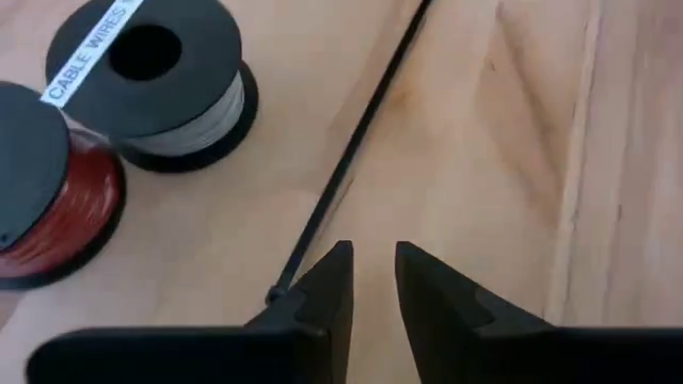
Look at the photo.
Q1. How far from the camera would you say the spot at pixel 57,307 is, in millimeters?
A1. The camera is 128 millimeters from the spot at pixel 57,307.

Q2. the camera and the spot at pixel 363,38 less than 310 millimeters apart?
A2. Yes.

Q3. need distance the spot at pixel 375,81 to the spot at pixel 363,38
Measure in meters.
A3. I get 0.026 meters.

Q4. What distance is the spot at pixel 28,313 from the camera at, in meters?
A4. About 0.127 meters.

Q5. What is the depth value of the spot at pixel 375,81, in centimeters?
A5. It's 16.5 centimeters away.

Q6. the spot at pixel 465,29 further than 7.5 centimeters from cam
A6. Yes.

